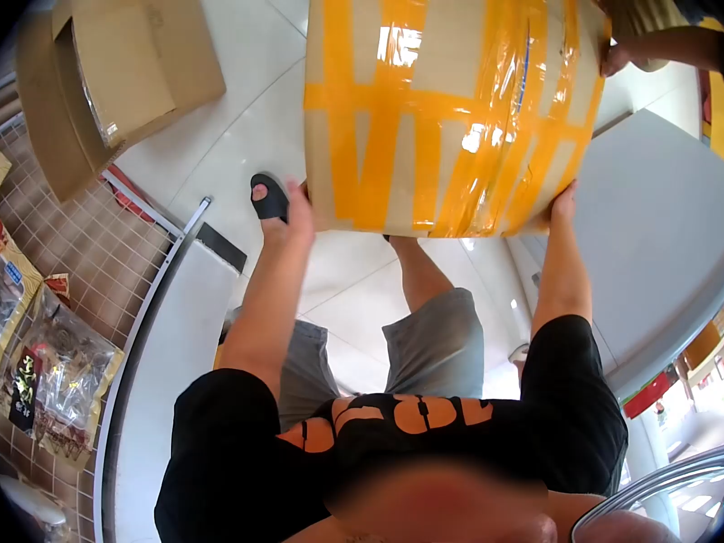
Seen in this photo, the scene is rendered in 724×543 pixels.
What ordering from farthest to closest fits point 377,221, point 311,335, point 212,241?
point 212,241, point 311,335, point 377,221

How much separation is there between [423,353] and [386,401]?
0.944 feet

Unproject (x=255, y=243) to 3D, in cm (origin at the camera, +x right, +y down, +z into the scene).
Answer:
(-41.2, -10.6, 102.5)

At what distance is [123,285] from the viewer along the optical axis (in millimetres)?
595

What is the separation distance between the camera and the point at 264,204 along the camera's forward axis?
0.837 m

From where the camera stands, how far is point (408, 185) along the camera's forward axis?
0.485m

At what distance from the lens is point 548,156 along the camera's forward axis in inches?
17.47

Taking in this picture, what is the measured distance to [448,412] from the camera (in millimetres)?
272

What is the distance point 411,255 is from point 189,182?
801 millimetres

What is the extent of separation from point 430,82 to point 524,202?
0.336m

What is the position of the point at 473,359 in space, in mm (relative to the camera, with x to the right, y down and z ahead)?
(238, 191, 547)

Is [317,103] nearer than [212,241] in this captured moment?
Yes

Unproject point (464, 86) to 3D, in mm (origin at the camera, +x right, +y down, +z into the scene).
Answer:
(158, -287, 343)

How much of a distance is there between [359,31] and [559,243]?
497 millimetres

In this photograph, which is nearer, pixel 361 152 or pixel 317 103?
pixel 317 103

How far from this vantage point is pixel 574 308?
12.70 inches

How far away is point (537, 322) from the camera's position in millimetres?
360

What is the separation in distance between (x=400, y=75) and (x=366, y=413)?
1.494ft

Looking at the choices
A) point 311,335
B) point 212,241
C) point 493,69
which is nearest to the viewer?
point 493,69

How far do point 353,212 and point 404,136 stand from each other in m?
0.183

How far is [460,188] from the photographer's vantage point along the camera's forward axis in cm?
49.0

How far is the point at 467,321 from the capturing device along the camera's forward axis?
58.7cm
